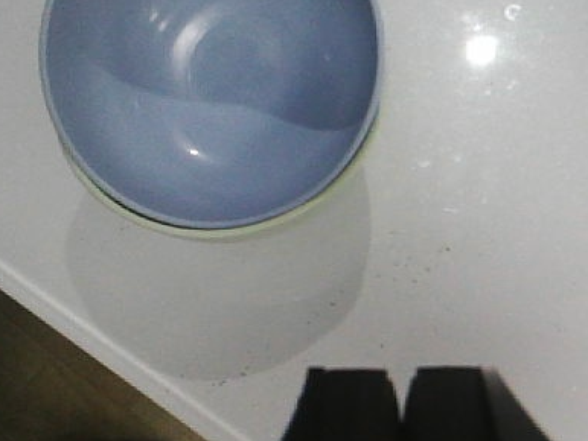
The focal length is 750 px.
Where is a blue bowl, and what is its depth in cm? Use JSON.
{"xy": [212, 49], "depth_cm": 35.5}
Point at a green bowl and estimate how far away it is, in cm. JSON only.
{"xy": [340, 168], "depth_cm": 29.0}
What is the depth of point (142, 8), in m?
0.33
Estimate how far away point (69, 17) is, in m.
0.30
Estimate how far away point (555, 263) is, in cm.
34.1
